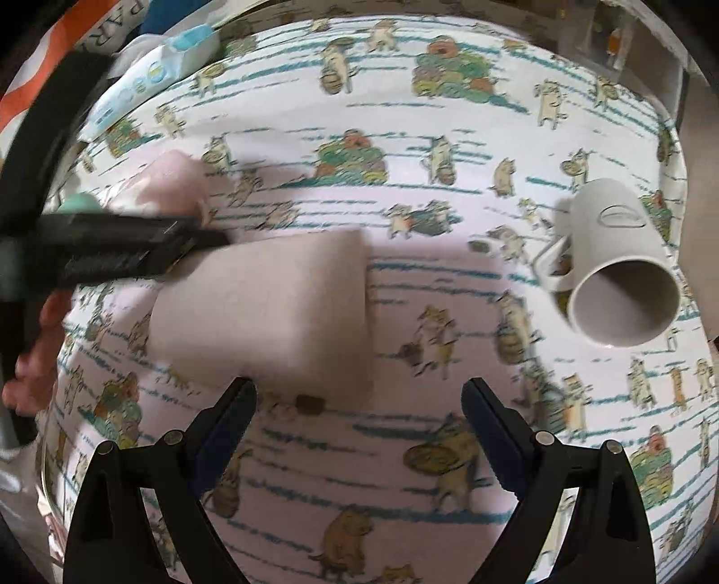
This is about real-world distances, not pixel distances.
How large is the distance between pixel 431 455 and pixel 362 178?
24.3 cm

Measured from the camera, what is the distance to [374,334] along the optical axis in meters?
0.161

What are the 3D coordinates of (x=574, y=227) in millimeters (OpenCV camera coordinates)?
(160, -56, 155)

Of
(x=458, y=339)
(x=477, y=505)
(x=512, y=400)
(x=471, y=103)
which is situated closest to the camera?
(x=477, y=505)

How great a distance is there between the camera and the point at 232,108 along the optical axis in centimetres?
20.1

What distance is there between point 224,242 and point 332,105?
159mm

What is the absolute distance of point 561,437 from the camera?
0.364 ft

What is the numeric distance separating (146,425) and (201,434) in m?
0.128

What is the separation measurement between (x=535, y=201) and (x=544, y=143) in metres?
0.064

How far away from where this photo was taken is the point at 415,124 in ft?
0.692

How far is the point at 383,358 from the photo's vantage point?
15.2cm

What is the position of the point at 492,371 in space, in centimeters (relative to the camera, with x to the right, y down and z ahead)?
(7.5, 3.8, 13.9)

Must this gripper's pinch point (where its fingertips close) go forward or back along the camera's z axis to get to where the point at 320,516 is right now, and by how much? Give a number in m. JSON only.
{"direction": "back", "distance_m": 0.024}

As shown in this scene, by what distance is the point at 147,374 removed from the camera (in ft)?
0.519

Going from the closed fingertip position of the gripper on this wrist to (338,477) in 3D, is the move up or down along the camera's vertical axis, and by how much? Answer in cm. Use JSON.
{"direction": "down", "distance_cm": 5.0}

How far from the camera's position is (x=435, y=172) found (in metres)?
0.242

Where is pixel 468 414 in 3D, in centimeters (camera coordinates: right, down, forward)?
(4.5, 4.7, 10.2)

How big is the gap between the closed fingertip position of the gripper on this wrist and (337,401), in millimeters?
23

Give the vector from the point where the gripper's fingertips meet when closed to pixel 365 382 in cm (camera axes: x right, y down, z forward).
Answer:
(0.2, 0.6, 1.6)

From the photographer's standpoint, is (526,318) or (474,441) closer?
(474,441)

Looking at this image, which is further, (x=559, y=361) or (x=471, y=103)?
(x=471, y=103)

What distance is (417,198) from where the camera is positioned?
231 millimetres

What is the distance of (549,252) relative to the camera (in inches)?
6.69

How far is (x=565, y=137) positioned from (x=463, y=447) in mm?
290

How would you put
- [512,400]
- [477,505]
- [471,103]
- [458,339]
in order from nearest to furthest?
[477,505], [512,400], [458,339], [471,103]

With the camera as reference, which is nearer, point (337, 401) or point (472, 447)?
point (472, 447)

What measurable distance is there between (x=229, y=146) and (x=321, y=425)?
0.287 m
